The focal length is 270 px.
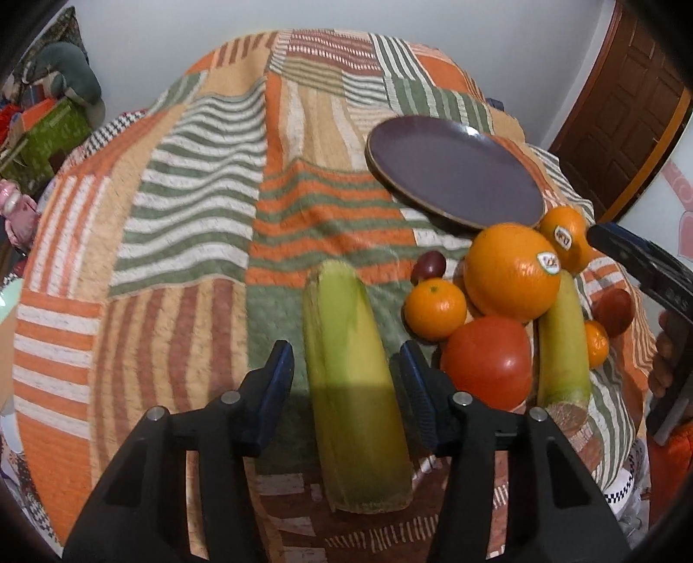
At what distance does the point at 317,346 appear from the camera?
0.357ft

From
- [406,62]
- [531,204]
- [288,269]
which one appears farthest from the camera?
[406,62]

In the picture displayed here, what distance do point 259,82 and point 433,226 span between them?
0.920 ft

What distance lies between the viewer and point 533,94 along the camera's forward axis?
1159 millimetres

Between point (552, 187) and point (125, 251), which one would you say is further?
point (552, 187)

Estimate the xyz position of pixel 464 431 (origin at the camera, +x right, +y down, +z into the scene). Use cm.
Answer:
(3.3, 4.3, 6.1)

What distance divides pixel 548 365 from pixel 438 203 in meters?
0.144

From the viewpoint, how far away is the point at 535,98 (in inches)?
46.62

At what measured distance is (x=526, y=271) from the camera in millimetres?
121

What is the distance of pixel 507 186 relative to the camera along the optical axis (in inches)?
9.39

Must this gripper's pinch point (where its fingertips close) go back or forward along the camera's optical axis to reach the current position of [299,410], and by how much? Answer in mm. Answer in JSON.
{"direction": "back", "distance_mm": 22}

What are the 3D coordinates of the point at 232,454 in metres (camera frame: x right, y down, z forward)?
(-0.029, 0.044, 0.051)

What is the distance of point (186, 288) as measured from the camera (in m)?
0.130

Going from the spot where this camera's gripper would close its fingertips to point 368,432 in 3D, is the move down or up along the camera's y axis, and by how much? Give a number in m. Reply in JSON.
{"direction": "down", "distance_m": 0.021}

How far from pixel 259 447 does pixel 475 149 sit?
1.106 feet

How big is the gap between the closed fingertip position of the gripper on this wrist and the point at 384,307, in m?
0.033

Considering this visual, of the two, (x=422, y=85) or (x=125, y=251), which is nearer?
(x=125, y=251)

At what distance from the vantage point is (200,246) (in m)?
0.147

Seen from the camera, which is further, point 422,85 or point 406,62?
point 406,62

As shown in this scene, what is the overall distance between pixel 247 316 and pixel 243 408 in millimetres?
66

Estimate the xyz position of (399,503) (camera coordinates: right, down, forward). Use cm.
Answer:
(1.9, 8.0, 6.9)

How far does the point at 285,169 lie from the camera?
204 mm

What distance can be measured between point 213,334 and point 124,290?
9.0 cm

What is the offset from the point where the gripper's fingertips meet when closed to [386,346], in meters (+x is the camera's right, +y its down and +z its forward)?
(0.020, 0.000, 0.004)

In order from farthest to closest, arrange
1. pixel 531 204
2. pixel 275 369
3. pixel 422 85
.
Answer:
pixel 422 85, pixel 531 204, pixel 275 369

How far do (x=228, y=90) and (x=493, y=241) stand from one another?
0.372 metres

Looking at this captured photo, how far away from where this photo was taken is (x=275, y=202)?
7.79 inches
